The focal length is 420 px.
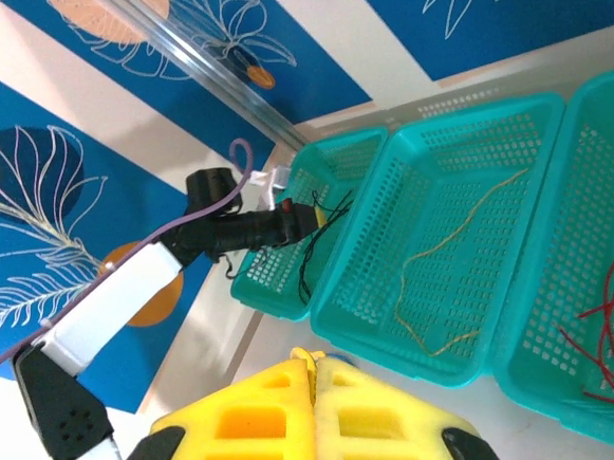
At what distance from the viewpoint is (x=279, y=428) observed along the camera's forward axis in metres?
0.071

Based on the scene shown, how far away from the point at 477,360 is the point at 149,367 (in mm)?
635

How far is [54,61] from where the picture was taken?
2.258 feet

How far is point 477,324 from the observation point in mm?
505

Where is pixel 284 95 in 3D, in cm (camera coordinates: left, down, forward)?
(4.4, -26.5, 82.3)

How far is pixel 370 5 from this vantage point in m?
0.534

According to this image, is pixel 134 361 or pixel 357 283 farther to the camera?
pixel 134 361

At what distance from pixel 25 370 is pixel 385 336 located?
0.436 metres

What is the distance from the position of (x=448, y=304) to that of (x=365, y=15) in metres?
0.399

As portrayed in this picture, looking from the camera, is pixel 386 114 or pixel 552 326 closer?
pixel 552 326

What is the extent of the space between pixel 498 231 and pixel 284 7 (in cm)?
43.6

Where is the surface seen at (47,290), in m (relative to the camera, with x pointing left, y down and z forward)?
(0.437, 0.101, 0.692)

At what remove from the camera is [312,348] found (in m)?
0.705

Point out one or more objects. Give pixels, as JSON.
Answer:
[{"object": "tan cable", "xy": [436, 247]}]

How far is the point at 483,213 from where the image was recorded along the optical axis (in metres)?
0.580

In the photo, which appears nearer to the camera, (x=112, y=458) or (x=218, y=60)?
(x=112, y=458)

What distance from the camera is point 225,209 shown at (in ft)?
2.013

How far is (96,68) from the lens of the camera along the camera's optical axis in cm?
72.4
